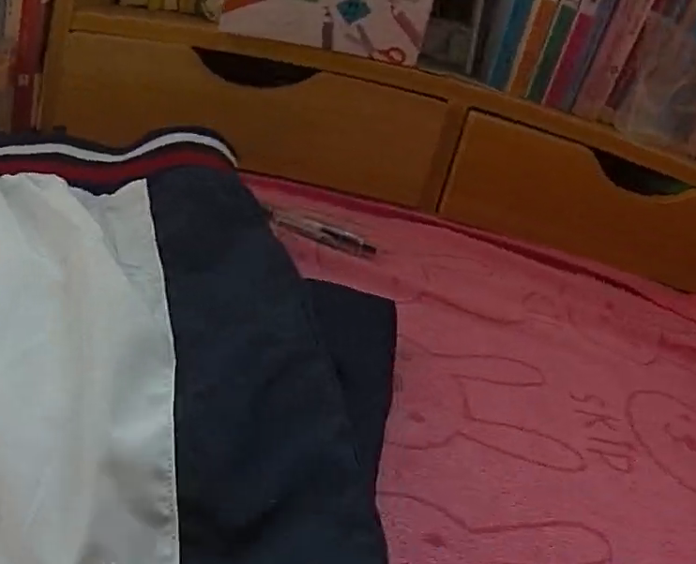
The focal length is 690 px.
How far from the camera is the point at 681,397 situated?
1.054 ft

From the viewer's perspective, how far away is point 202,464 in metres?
0.161

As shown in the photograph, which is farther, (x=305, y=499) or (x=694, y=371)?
(x=694, y=371)

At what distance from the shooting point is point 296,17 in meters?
0.383

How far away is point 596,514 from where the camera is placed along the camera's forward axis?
0.229m

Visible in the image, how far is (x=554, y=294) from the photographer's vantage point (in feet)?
1.256

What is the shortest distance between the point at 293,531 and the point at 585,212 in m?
0.333

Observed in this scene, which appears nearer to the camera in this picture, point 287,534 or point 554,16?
point 287,534

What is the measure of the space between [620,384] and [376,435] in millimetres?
159

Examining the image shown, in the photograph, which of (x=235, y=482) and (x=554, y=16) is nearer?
(x=235, y=482)

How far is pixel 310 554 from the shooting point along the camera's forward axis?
139 mm

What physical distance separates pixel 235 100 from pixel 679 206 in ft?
0.917

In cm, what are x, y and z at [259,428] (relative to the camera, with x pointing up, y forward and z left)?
(-3.5, 16.6, 2.1)

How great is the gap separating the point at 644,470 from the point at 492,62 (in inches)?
10.59

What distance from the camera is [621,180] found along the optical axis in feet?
1.361

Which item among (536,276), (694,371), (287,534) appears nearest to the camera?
(287,534)

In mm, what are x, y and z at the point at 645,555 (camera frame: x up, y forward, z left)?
(-92, 216, -104)

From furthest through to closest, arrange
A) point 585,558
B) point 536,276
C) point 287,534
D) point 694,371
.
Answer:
point 536,276 → point 694,371 → point 585,558 → point 287,534

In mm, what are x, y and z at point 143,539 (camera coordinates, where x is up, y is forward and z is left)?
(-56, 146, 47)

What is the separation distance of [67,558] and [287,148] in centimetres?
30.9

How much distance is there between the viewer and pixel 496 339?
322 millimetres

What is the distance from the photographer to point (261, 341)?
0.189 meters

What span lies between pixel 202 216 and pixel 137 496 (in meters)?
0.120
